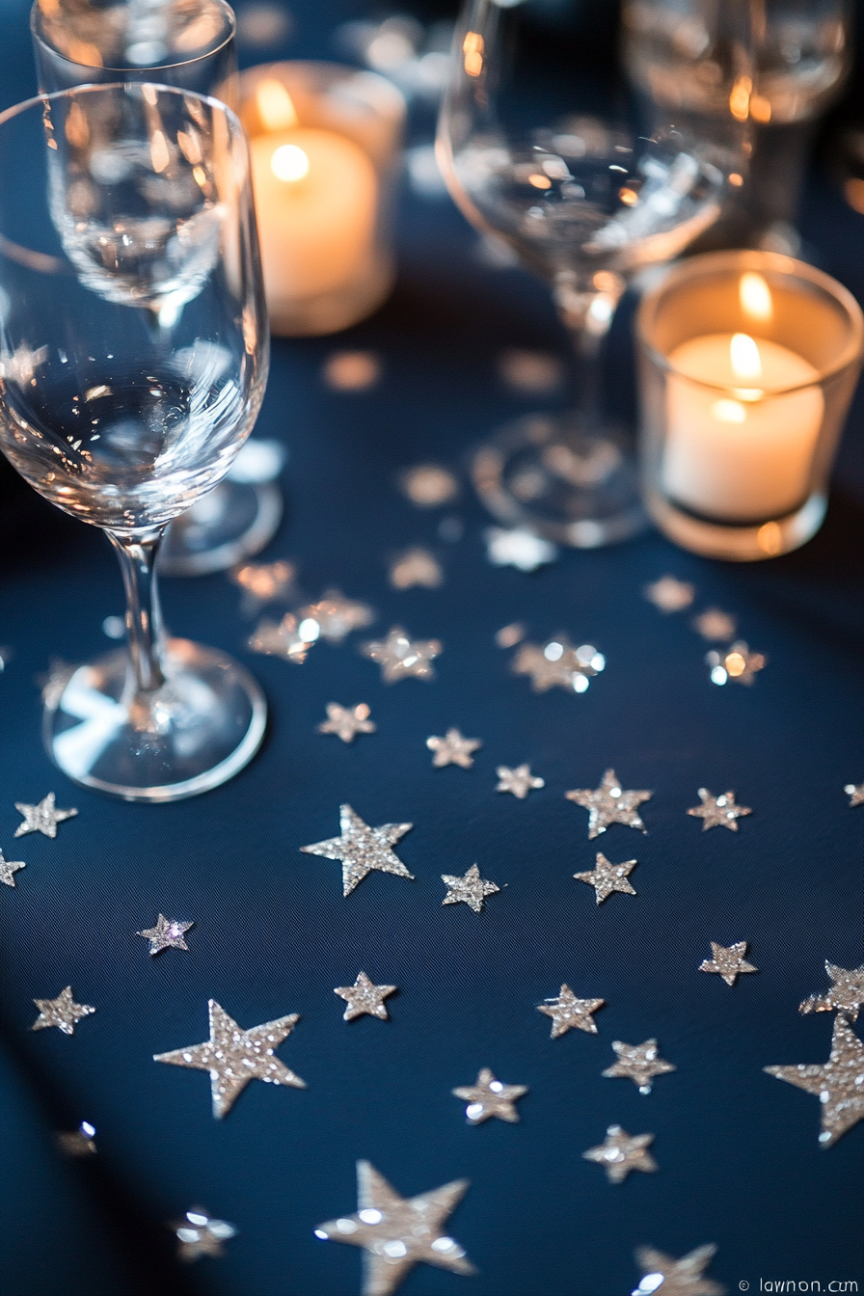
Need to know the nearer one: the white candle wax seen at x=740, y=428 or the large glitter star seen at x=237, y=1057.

the large glitter star

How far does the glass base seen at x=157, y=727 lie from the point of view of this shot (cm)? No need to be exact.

around 55 centimeters

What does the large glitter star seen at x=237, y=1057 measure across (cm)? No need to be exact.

around 3 centimeters

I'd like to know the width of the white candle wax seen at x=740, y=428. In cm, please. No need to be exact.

around 4 centimeters

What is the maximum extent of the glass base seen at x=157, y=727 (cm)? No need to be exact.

around 6 centimeters

